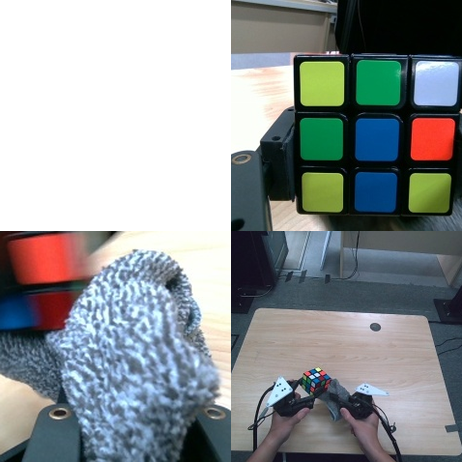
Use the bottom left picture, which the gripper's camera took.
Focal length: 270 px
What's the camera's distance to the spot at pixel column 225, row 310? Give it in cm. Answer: 23.1
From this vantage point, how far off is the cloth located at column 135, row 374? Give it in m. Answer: 0.068
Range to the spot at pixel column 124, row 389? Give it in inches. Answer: 2.7
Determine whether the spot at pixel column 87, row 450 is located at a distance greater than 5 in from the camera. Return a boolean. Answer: false
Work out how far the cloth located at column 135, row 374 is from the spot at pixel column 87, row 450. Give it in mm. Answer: 23
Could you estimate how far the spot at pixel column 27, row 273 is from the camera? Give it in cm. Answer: 8.4
